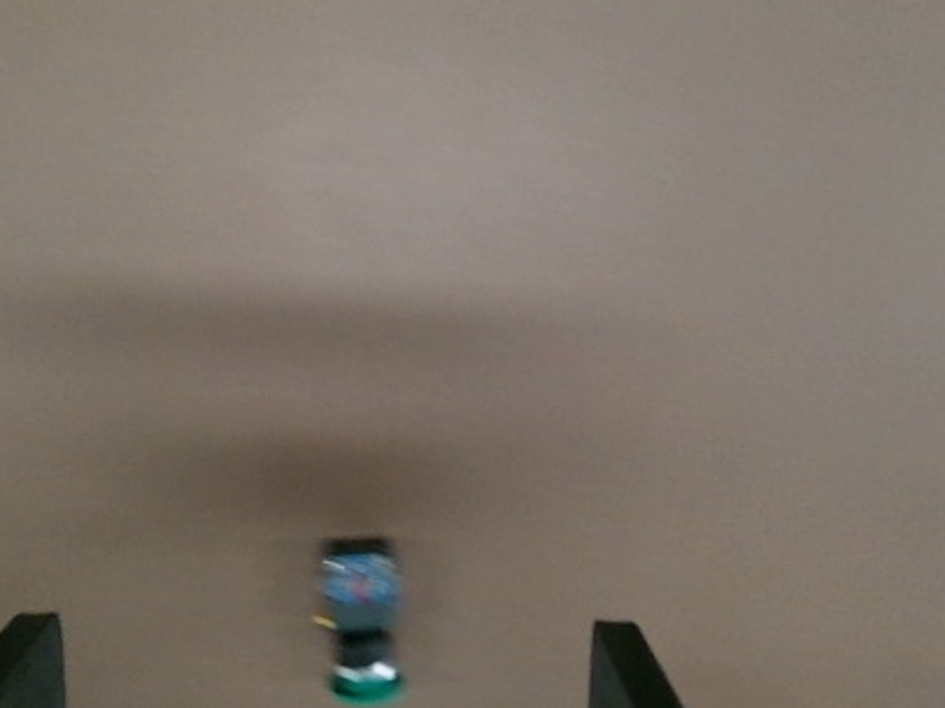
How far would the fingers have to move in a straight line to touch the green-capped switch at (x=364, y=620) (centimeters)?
30.0 centimeters
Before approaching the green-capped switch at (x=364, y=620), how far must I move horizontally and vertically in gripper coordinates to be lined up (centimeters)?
left: 0.2 centimeters / down: 12.5 centimeters
